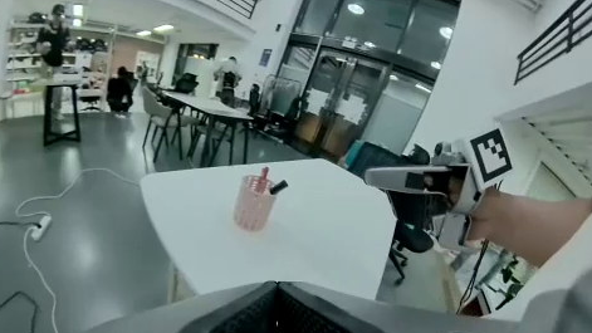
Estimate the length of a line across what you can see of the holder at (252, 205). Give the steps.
Actual size ≈ 7.4 cm
Edges: (238, 199), (271, 207)
Size in pixels = √((271 - 238)² + (207 - 199)²) = 34 px
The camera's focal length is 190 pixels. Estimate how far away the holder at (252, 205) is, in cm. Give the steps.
Depth = focal length × actual size / size in pixels = 190 × 7.4 / 34 = 41.4 cm
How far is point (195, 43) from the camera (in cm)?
477.6
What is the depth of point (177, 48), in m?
4.633
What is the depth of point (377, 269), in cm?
43.9
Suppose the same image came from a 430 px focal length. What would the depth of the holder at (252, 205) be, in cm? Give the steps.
Depth = focal length × actual size / size in pixels = 430 × 7.4 / 34 = 93.6 cm
